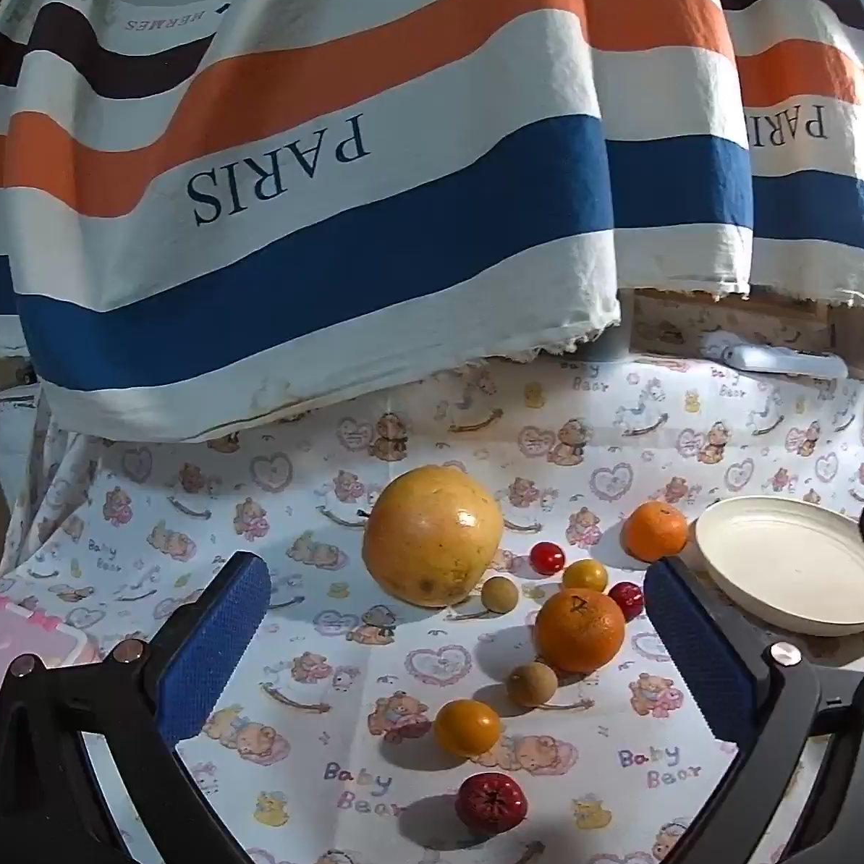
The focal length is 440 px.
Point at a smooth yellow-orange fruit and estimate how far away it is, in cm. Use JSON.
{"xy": [433, 530], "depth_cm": 23.2}
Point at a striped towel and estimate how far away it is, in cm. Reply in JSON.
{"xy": [232, 184], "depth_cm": 22.4}
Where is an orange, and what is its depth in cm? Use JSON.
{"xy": [578, 632], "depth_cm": 20.1}
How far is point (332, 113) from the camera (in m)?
0.22
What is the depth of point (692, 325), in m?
0.42
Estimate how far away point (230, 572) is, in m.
0.09
